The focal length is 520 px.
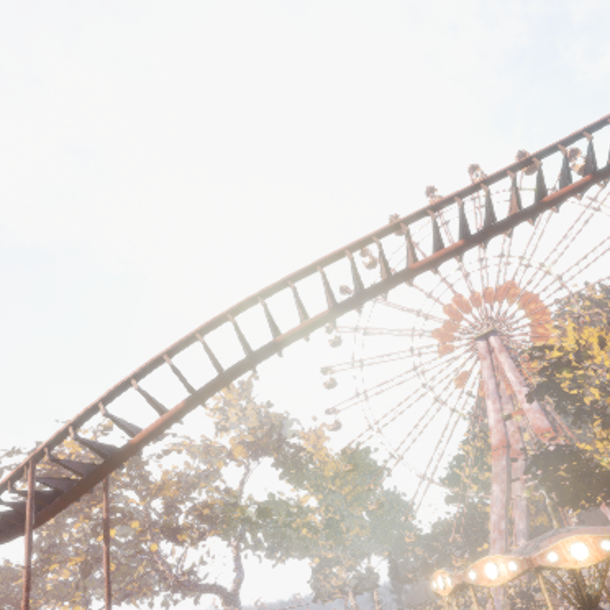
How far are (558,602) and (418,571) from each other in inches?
1429

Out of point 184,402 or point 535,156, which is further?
point 535,156

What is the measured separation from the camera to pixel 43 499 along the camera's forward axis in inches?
551

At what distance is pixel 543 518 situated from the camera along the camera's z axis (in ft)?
175

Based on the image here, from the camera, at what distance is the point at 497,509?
4453 centimetres

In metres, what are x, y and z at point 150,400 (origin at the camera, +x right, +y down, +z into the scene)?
(-3.82, 2.47, 12.96)

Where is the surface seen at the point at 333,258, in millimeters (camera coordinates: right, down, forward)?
(819, -1166, 14589)

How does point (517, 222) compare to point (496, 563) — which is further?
point (517, 222)

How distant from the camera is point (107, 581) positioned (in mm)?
13195

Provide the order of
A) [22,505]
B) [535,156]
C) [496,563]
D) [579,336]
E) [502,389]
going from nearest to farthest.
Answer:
[496,563] < [22,505] < [535,156] < [579,336] < [502,389]

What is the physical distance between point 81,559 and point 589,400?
153 ft

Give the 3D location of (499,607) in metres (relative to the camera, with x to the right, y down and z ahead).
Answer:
(15.48, 24.17, 38.64)

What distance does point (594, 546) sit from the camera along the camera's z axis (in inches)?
421

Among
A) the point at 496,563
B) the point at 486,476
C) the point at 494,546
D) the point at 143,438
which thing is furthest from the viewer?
the point at 486,476

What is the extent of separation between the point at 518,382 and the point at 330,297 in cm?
4015

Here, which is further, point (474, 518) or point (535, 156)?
point (474, 518)

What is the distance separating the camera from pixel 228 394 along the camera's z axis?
70.6 meters

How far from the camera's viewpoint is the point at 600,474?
29.3 m

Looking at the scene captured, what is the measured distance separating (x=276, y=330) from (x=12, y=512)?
9.40 metres

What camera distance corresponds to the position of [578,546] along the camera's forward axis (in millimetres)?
10750

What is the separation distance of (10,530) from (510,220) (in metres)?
17.4

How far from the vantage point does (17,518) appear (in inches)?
586

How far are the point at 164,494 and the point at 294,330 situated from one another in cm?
4343
